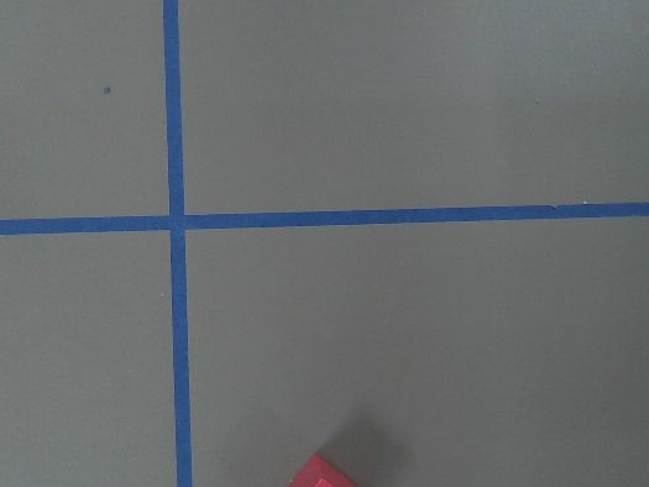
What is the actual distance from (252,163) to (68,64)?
138mm

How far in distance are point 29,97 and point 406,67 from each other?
0.256m

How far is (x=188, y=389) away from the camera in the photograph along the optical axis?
386mm

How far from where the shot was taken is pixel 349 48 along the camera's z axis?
40.5 centimetres

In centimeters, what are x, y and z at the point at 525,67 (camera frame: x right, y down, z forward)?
(14.5, -12.7, 41.6)

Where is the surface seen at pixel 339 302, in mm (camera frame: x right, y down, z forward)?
(10, 41, 397)

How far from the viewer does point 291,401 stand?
0.392m

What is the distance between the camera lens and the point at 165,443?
1.257ft

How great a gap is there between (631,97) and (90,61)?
384 millimetres

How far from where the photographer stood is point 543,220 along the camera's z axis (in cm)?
41.3

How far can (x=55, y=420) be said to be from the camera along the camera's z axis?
1.237 ft

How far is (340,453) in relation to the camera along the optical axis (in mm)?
393

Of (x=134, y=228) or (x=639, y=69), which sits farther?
(x=639, y=69)

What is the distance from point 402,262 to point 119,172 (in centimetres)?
20.2

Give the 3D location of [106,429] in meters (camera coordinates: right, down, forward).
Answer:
(-0.145, 0.124, 0.380)

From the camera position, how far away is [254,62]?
39.8 centimetres

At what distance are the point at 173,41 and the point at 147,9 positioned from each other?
0.028 meters

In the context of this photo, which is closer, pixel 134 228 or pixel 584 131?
pixel 134 228

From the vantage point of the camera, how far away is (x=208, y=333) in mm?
388

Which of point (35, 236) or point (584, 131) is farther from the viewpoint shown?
point (584, 131)

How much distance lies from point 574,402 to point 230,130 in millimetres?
311
